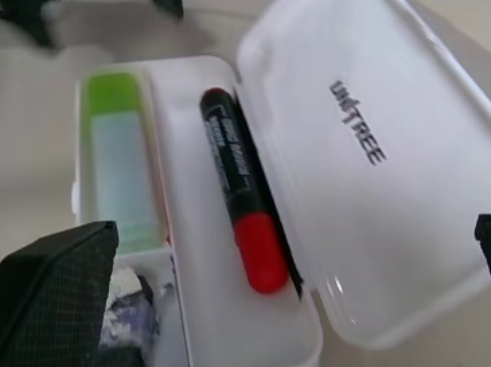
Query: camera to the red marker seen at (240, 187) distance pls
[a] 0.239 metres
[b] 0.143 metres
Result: [a]
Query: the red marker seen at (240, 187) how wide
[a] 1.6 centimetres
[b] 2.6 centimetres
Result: [a]
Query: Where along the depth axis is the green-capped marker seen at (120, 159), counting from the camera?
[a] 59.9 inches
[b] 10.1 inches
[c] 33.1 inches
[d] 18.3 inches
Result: [b]
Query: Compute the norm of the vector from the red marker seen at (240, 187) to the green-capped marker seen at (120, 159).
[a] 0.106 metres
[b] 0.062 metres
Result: [b]
